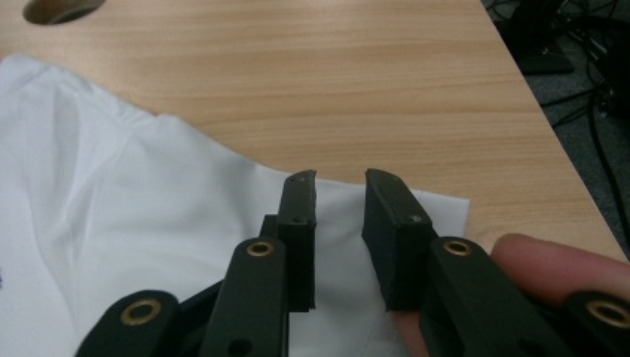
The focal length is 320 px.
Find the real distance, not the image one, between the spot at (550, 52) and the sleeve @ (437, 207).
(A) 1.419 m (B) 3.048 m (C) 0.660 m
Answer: A
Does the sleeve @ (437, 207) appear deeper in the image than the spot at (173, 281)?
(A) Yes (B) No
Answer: A
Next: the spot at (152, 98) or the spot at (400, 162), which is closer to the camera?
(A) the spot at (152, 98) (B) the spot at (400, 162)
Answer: B
